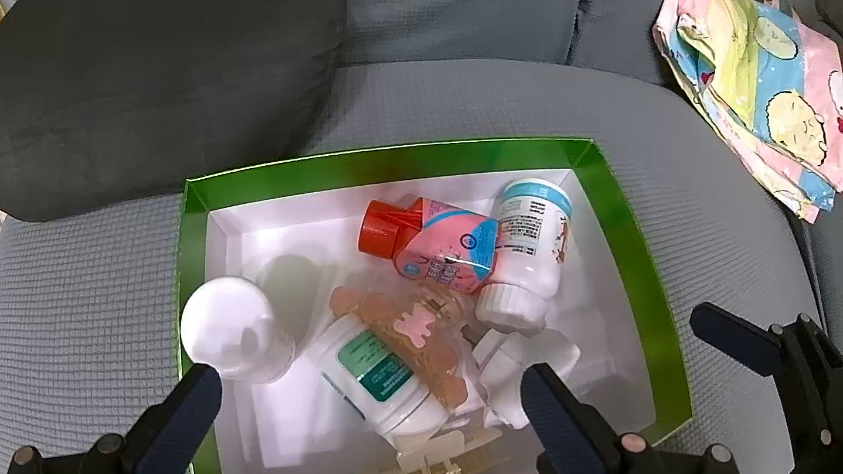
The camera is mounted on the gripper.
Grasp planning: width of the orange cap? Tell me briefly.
1.2 in or so.
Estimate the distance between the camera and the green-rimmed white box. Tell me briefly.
Around 7.5 in.
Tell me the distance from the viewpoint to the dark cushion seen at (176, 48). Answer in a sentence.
That's 7.3 in.
